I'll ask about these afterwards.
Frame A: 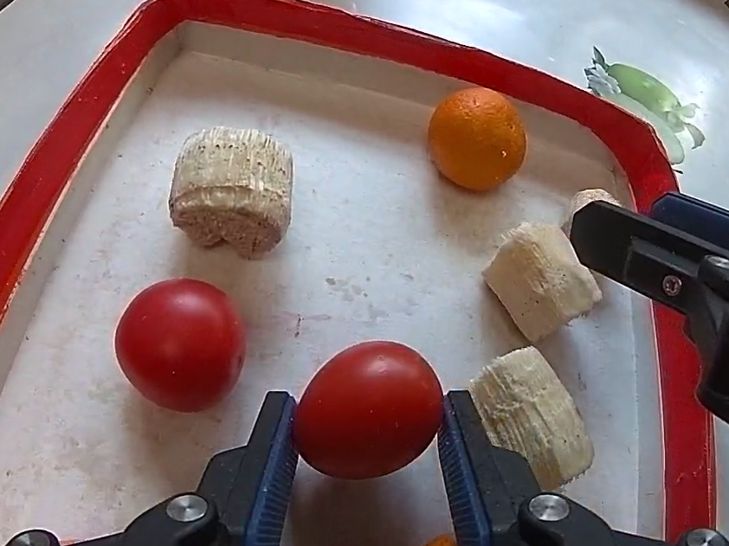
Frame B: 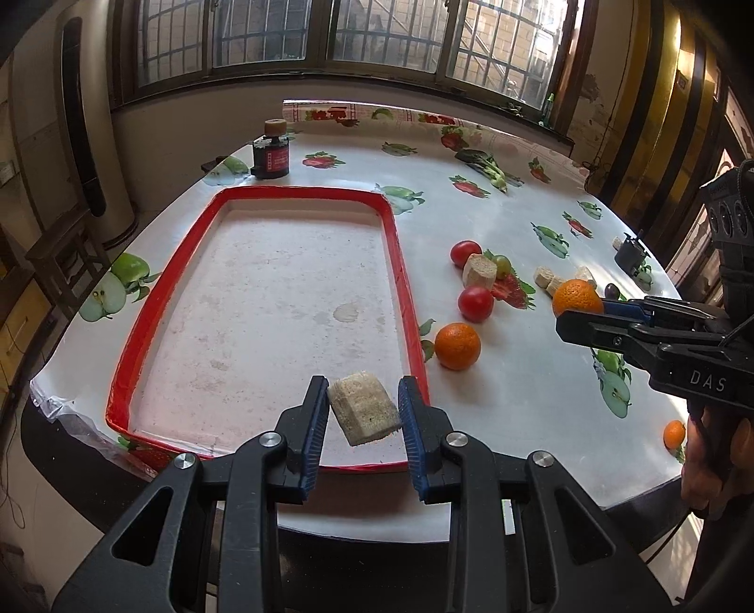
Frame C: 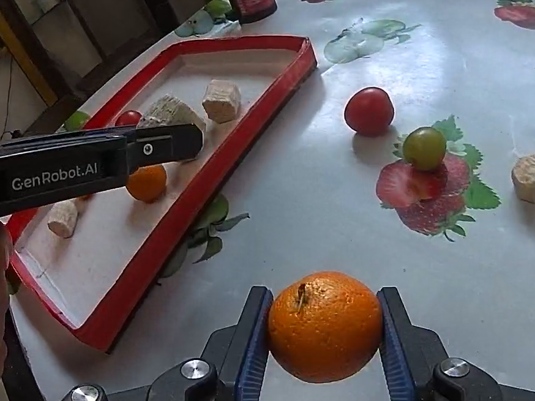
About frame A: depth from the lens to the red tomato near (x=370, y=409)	104 mm
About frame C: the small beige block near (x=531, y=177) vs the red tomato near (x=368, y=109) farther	the red tomato
